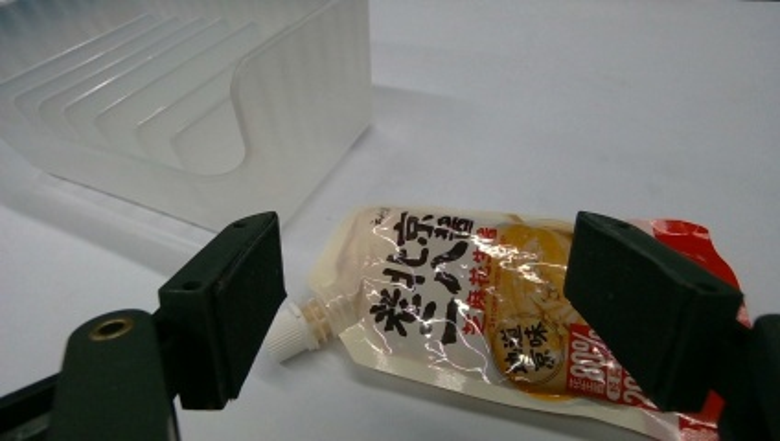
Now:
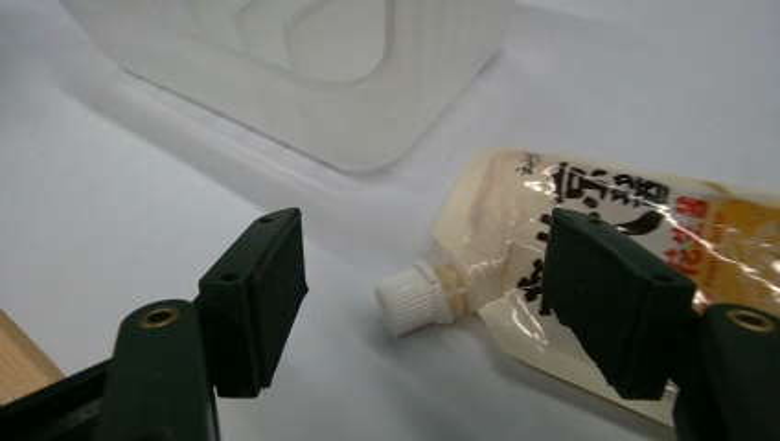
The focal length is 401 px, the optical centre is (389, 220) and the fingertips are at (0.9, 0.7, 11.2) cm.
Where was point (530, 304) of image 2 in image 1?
[378, 324]
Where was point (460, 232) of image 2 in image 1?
[327, 276]
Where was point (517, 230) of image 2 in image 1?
[369, 269]
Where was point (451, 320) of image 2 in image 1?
[318, 345]
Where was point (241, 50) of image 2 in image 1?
[144, 157]
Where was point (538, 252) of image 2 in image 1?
[384, 283]
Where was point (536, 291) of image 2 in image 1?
[384, 313]
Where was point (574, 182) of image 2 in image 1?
[411, 227]
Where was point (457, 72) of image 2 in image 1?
[326, 152]
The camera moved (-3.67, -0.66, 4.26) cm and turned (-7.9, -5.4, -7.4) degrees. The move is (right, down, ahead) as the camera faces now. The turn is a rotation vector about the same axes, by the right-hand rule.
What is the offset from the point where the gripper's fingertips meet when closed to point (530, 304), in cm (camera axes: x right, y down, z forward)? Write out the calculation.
In image 1: (378, 324)
Lens distortion: small
Without the rotation = (378, 324) rotated by (7.9, 5.4, 7.4) degrees = (406, 267)
Shift in x = 406 - 530 = -124 px
Pixels from centre = 406 - 389 = 17 px
Depth = (focal length × move right - pixels from centre × move ahead) / shift = (401 × (-3.67) - 17 × 4.26) / (-124) = (-1471.67 - 72.42) / (-124) = -1544.09 / (-124) = 12.5 cm
Right of the camera = (x - centre x) × depth / focal length = (530 - 389) × 12.5 / 401 = 4.4 cm
Down from the camera = (y - centre y) × depth / focal length = (304 - 220) × 12.5 / 401 = 2.6 cm
Offset = (right, down, depth) - fingertips = (4.4, 2.6, 12.5) - (0.9, 0.7, 11.2) = (3.5, 1.9, 1.3) cm
Is that point where the fingertips would close? no
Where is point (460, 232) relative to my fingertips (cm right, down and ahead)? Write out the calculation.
In image 1: (327, 276)
Lens distortion: small
Without the rotation = (327, 276) rotated by (7.9, 5.4, 7.4) degrees = (363, 214)
Shift in x = 363 - 460 = -97 px
Pixels from centre = 363 - 389 = -26 px
Depth = (focal length × move right - pixels from centre × move ahead) / shift = (401 × (-3.67) - (-26) × 4.26) / (-97) = (-1471.67 - (-110.76)) / (-97) = -1360.91 / (-97) = 14.0 cm
Right of the camera = (x - centre x) × depth / focal length = (460 - 389) × 14.0 / 401 = 2.5 cm
Down from the camera = (y - centre y) × depth / focal length = (232 - 220) × 14.0 / 401 = 0.4 cm
Offset = (right, down, depth) - fingertips = (2.5, 0.4, 14.0) - (0.9, 0.7, 11.2) = (1.6, -0.3, 2.8) cm
Is that point where the fingertips would close? no
